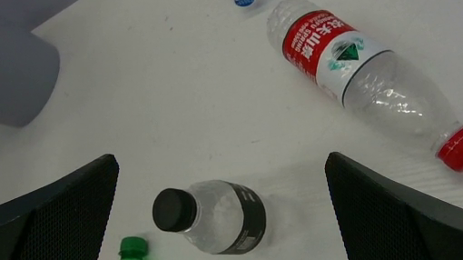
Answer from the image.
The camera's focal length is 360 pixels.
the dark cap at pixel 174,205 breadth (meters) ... 0.034
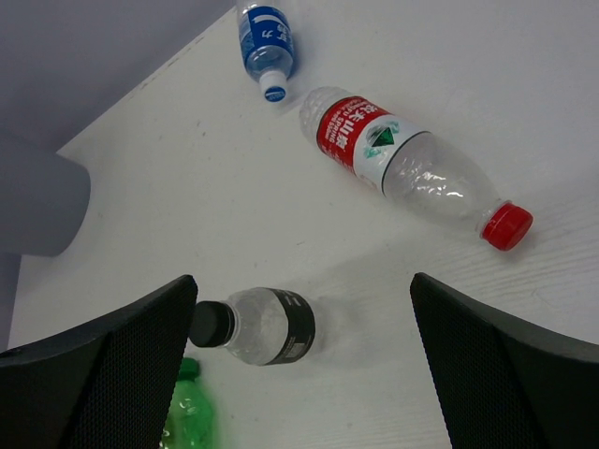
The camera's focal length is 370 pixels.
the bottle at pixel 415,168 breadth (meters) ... 0.059
